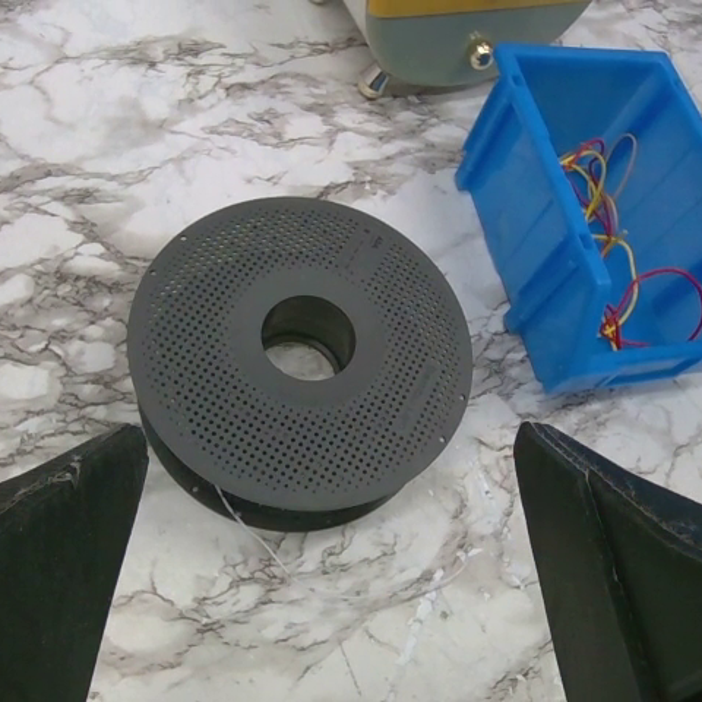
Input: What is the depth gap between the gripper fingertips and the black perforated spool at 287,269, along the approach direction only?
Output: About 20.5 cm
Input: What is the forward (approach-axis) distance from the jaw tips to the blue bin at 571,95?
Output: About 39.3 cm
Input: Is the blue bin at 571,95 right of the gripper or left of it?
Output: Right
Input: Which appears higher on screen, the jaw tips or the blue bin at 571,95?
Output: The blue bin at 571,95
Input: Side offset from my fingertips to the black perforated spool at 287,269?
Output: 3.7 cm to the left
